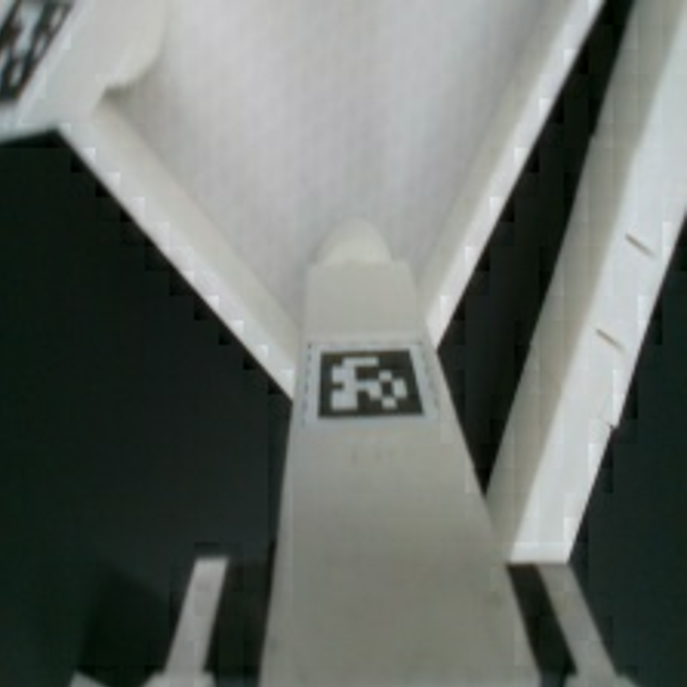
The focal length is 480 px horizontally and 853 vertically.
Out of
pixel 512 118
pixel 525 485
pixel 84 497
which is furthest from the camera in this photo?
pixel 84 497

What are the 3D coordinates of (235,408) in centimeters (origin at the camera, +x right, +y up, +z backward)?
(-4.5, -1.5, -20.1)

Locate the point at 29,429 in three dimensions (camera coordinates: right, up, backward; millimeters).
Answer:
(-129, -20, -202)

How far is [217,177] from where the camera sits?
18.4 cm

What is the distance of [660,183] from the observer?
0.521ft

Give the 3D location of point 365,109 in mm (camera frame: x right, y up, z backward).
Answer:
(8, 49, -180)

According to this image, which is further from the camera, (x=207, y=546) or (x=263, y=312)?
(x=207, y=546)

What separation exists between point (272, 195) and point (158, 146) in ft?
0.141

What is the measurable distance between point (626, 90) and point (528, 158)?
0.112ft

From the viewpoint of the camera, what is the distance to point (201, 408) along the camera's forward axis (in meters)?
0.201

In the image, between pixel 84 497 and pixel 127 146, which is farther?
pixel 84 497

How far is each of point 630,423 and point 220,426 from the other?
0.562 ft

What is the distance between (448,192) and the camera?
7.30 inches

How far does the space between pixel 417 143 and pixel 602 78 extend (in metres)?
0.070

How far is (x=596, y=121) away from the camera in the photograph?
18.4cm

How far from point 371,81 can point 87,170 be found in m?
0.108

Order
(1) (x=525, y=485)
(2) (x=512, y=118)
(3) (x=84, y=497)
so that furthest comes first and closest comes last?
1. (3) (x=84, y=497)
2. (1) (x=525, y=485)
3. (2) (x=512, y=118)

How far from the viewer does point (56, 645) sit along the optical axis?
8.62 inches

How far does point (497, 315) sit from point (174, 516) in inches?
5.64

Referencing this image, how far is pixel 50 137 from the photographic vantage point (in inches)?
7.17

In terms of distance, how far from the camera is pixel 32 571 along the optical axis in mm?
213

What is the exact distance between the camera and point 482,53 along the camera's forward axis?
0.177 meters

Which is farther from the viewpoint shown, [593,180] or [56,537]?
[56,537]
